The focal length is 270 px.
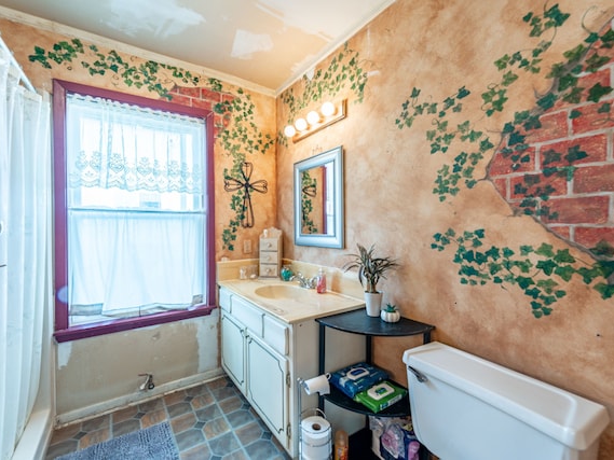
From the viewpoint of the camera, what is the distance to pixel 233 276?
2.29 metres

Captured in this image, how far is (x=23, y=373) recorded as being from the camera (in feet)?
4.28

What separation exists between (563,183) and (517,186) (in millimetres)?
127

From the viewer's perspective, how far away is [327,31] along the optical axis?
1737 mm

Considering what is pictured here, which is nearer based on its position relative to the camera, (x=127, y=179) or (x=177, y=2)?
(x=177, y=2)

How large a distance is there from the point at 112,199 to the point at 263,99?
1514mm

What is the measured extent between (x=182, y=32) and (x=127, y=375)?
2.37m

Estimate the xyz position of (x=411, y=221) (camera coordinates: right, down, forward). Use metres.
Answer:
(0.53, -0.05, 1.43)

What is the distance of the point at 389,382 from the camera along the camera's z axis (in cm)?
144

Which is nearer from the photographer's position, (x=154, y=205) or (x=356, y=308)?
(x=356, y=308)

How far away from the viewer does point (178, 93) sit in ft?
6.71

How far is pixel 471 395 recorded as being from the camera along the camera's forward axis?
97cm

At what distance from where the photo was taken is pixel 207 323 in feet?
7.10

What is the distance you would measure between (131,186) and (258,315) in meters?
1.28

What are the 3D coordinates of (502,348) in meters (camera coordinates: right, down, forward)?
(0.77, 0.47, 1.12)

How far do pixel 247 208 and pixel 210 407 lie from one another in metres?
1.53

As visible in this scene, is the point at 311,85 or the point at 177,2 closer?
the point at 177,2

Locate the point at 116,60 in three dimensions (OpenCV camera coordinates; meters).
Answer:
(-1.34, -1.19, 1.82)

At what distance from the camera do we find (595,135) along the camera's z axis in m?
0.92

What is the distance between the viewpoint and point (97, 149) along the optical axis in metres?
1.75

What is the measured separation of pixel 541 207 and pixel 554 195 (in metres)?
0.05
